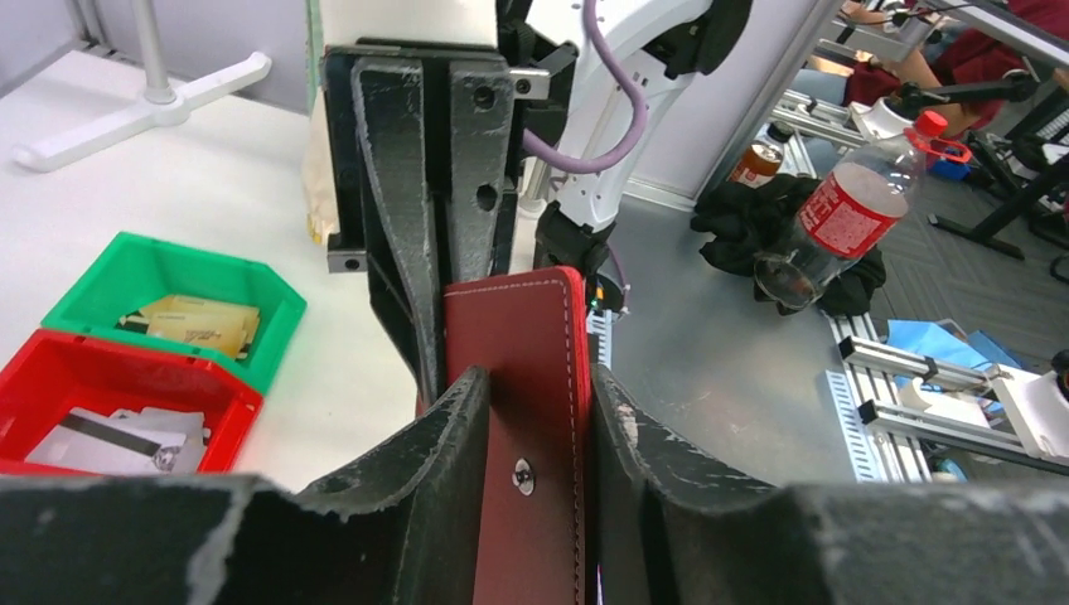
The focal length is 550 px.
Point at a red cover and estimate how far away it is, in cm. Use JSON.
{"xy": [513, 314], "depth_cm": 15.0}
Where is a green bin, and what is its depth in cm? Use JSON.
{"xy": [146, 267], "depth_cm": 54.9}
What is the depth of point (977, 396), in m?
0.865
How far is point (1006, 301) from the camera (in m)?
2.811
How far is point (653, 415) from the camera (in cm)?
66.7
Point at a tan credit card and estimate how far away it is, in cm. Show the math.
Position in the image: (209, 330)
Edge pixels: (154, 314), (245, 339)
Size in the image = √((245 − 154)² + (339 − 314)²) = 94 px
Real size ≈ 9.5 cm
Distance = focal length × real size / size in the image = 550 × 9.5 / 94 = 55.6 cm
